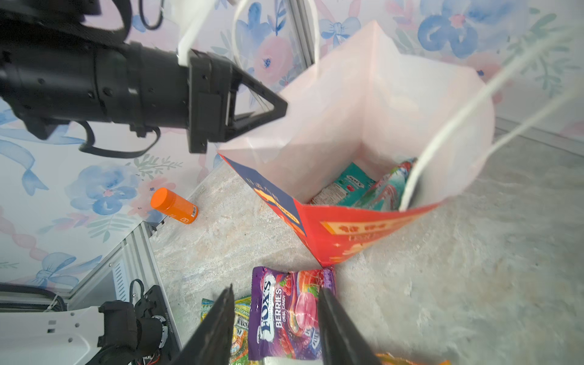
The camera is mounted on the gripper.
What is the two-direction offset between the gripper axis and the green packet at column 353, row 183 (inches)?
Shift 6.3 inches to the right and 3.9 inches down.
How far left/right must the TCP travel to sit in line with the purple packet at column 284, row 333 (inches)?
That's 0.6 inches to the right.
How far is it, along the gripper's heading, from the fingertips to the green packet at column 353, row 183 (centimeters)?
30.5 centimeters in the pointing direction.
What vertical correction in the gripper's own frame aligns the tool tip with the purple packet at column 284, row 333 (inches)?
Shift 10.0 inches down.
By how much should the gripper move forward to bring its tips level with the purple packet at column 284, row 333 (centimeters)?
Roughly 12.4 centimeters ahead of the tips.
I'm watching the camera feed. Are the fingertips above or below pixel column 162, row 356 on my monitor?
In the photo, the fingertips are above pixel column 162, row 356.
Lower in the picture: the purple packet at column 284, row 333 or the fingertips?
The purple packet at column 284, row 333 is lower in the picture.
